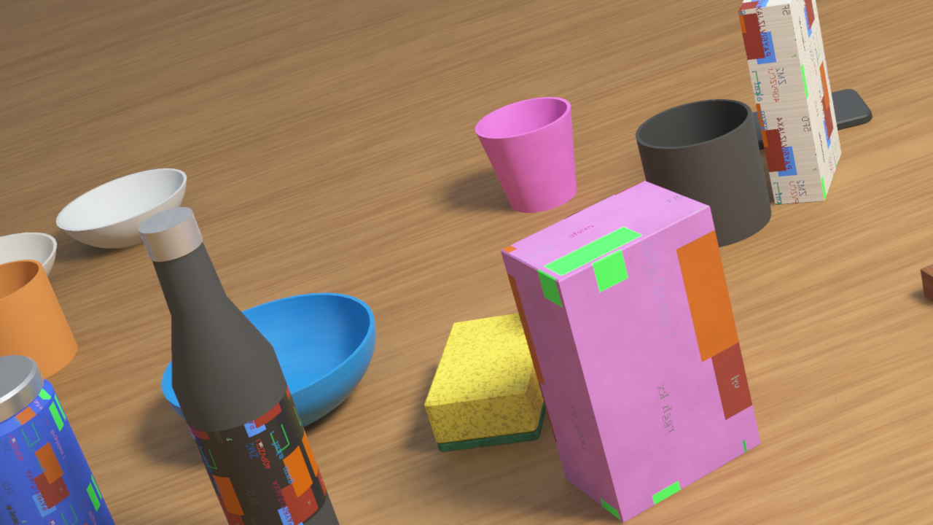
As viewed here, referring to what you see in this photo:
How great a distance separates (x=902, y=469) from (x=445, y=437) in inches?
11.23

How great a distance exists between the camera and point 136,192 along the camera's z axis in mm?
1487

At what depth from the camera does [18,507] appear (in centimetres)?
87.9

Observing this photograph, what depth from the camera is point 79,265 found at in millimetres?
1410

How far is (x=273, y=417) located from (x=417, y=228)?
0.485 metres

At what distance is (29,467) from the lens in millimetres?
874

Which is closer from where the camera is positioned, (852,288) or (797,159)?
(852,288)

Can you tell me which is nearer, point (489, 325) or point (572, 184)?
point (489, 325)

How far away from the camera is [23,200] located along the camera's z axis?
1.640 m

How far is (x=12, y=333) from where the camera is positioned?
3.846 feet

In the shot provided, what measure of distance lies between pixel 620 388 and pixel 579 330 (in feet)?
0.154

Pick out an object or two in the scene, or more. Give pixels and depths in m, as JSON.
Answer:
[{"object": "box", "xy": [634, 346], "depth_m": 0.784}, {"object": "cup", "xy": [533, 154], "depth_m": 1.197}]

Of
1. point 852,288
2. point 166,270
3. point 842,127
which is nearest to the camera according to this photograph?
point 166,270

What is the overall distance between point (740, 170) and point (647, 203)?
11.06 inches

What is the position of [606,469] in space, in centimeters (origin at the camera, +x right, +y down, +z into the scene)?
(7.8, 11.5, 80.2)

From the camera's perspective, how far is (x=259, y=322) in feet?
3.582

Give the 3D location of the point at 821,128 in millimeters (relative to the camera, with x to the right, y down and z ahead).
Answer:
(273, -103, 1111)

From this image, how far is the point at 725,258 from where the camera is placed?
1065 mm
